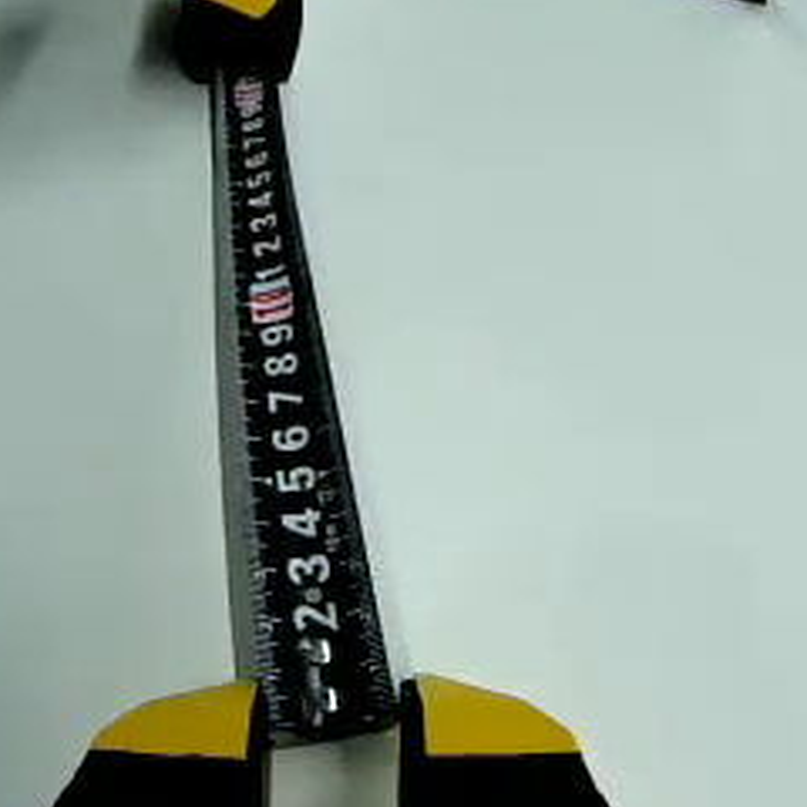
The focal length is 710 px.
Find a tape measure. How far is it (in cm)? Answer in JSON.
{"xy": [324, 684], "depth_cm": 11.2}
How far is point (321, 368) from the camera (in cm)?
16.8
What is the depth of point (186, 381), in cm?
17.3
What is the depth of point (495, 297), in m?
0.199
